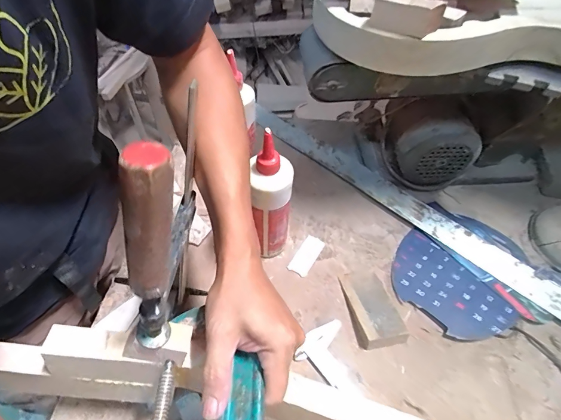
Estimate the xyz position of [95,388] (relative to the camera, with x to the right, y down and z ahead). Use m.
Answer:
(-0.197, 0.190, 0.335)

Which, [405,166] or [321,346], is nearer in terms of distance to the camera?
[321,346]

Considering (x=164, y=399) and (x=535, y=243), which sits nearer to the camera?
(x=164, y=399)

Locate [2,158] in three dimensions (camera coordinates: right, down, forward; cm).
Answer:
(-19.5, -3.6, 21.4)

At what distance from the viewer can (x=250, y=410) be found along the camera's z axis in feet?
0.850

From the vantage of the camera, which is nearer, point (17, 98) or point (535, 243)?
point (17, 98)

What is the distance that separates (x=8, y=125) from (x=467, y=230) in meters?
0.621

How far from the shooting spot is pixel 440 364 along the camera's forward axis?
0.470m

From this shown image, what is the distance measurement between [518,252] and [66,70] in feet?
2.147

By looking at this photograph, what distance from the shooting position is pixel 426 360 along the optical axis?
0.473m

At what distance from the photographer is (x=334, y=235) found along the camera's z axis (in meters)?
0.589

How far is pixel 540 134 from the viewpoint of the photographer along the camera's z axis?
0.614m

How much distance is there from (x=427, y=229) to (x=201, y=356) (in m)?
0.439

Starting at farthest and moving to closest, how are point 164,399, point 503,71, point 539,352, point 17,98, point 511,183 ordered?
1. point 511,183
2. point 539,352
3. point 503,71
4. point 164,399
5. point 17,98

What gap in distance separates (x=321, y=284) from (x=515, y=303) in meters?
0.274

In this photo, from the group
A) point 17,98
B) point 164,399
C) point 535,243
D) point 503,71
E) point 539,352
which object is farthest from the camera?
point 535,243

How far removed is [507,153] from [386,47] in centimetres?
41.1

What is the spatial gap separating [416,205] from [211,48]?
442mm

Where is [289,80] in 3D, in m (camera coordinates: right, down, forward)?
(0.035, -0.601, 1.551)

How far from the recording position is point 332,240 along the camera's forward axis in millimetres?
583

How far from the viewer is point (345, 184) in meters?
0.654

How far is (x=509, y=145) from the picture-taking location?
2.088 feet

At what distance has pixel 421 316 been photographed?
0.508 meters
